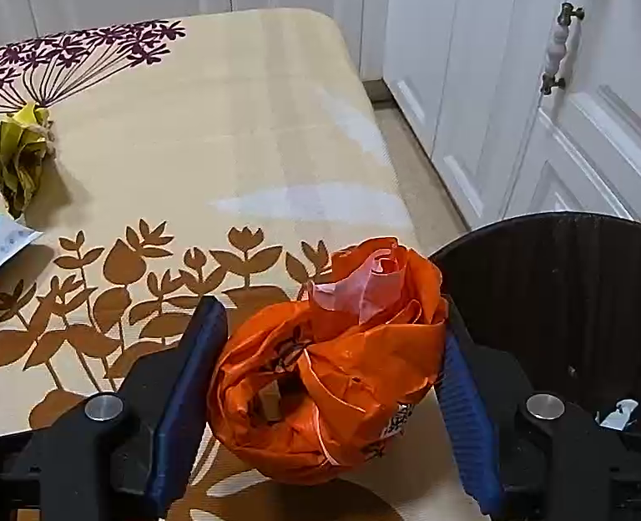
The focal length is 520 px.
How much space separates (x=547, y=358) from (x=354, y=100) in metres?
0.222

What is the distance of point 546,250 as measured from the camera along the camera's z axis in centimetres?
30.3

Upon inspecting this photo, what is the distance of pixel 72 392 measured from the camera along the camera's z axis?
0.148 metres

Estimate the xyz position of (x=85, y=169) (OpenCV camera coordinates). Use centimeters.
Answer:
(-10.8, -3.9, 21.5)

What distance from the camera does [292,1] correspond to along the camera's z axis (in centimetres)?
100.7

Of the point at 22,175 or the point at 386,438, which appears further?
the point at 22,175

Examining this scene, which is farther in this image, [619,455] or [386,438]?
[386,438]

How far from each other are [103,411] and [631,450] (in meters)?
0.087

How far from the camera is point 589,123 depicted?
510 millimetres

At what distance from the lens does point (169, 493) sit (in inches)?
2.88

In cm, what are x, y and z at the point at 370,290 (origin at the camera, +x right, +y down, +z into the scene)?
(1.0, 0.6, 10.3)

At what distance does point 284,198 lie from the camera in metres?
0.201

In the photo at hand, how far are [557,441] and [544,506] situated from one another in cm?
1.4

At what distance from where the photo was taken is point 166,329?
16.3 cm

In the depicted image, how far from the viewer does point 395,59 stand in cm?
109.3

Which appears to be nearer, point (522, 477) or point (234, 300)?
point (522, 477)

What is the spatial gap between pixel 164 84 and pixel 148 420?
0.726 ft
